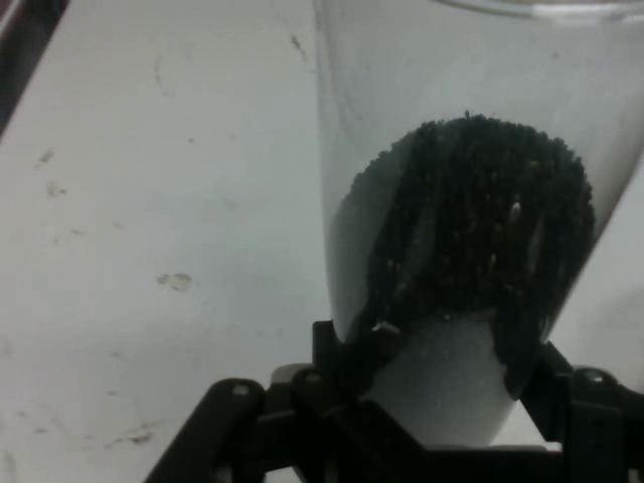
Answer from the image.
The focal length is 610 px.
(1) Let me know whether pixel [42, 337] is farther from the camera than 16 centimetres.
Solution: yes
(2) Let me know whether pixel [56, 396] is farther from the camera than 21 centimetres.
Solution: yes
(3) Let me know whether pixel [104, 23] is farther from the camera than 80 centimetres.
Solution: no
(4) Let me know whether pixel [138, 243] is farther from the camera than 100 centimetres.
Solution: no
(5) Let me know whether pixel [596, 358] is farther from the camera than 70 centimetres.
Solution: no
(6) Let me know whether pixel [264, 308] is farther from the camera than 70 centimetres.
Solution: no
